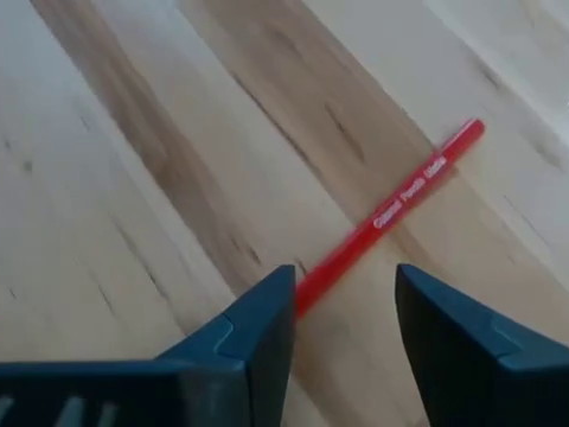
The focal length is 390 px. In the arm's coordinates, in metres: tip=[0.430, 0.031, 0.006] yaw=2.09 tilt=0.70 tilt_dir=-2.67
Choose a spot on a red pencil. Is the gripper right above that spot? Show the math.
Red pencil: pixel (402, 206)
Spot straight below the gripper: (347, 286)
Error right in the picture ~ 0.019 m
Error up in the picture ~ 0.027 m
Picture right, in the arm's axes = (cos(yaw), sin(yaw)) = (cos(2.09), sin(2.09)) = (-0.496, 0.868)
Picture up, in the arm's axes = (-sin(yaw), cos(yaw)) = (-0.868, -0.496)
Move = error right * picture right + error up * picture up = 0.019 * (-0.496, 0.868) + 0.027 * (-0.868, -0.496) = (-0.033, 0.003) m
Target = tip + move = (0.430, 0.031) + (-0.033, 0.003) = (0.397, 0.034) m
Distance to move = sqrt((-0.033)**2 + 0.003**2) = 0.033 m
Lined up (within 0.02 m)? 0.033 >= 0.02, so no
